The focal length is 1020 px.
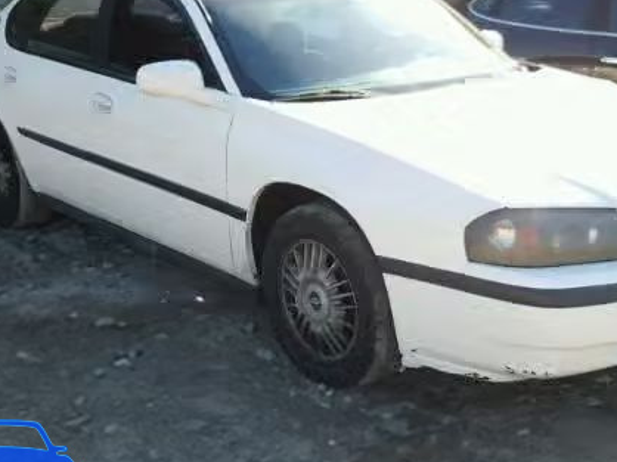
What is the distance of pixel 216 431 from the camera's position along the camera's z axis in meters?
3.64

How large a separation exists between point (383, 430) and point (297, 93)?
1.35 m

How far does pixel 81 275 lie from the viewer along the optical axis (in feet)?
17.4

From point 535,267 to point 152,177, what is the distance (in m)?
1.92

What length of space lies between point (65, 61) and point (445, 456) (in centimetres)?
287

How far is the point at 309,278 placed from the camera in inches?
150

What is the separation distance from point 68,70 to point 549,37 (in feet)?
11.1

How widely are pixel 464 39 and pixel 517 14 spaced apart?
8.33ft

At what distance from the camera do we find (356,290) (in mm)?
3589

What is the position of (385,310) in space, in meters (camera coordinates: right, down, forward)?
(0.27, 0.28, 3.54)

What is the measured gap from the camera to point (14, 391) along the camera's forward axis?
3.98 meters

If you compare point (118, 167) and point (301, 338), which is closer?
point (301, 338)

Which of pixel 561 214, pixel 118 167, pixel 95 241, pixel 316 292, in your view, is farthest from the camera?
pixel 95 241

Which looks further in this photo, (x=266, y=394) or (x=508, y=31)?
(x=508, y=31)

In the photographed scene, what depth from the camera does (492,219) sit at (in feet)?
10.5

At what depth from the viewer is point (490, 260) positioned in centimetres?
323

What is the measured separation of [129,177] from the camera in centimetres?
464

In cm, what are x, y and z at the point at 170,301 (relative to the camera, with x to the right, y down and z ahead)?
(-65, 33, 488)

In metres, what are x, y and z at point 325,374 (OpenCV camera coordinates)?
(0.06, 0.53, 3.85)

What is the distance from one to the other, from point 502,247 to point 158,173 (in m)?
1.78

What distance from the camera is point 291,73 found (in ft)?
13.7

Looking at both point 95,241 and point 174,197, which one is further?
point 95,241

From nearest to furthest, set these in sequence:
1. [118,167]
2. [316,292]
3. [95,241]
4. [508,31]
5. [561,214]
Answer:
[561,214] < [316,292] < [118,167] < [95,241] < [508,31]
